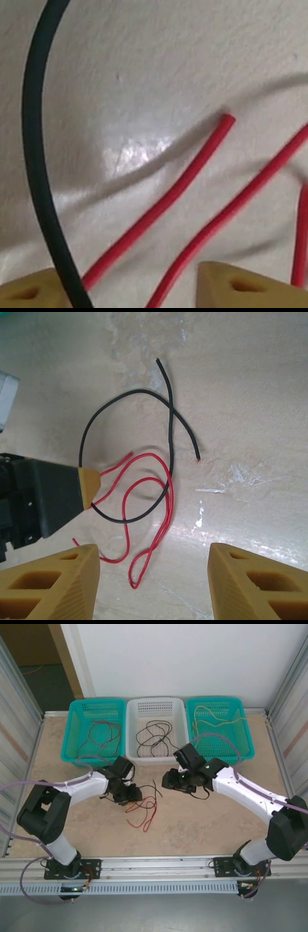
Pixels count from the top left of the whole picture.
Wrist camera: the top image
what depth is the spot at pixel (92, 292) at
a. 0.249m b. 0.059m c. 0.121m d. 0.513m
c
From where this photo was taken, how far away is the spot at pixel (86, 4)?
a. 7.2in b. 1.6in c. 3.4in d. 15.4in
c
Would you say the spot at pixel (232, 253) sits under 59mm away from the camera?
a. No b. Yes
a
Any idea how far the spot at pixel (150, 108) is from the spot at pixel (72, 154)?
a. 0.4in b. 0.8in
b
